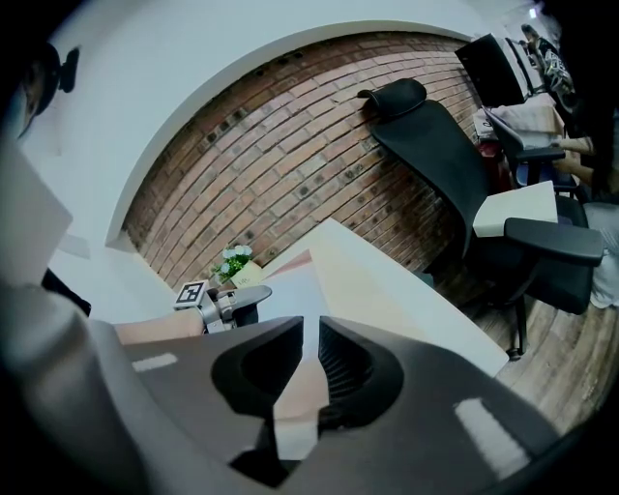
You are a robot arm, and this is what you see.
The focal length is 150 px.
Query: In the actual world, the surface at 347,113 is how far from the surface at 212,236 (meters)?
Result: Roughly 0.77m.
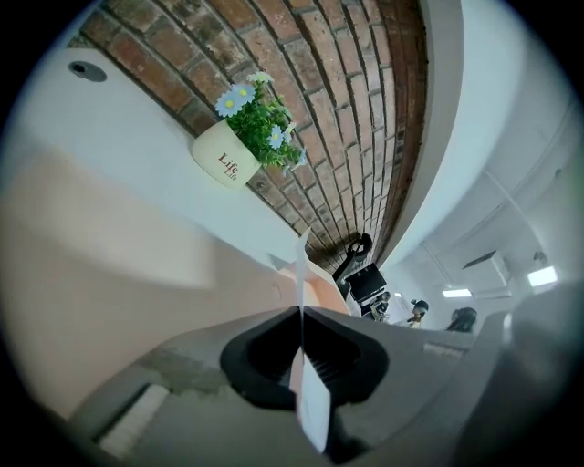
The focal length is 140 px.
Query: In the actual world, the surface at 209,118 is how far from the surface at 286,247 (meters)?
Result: Roughly 0.35m.
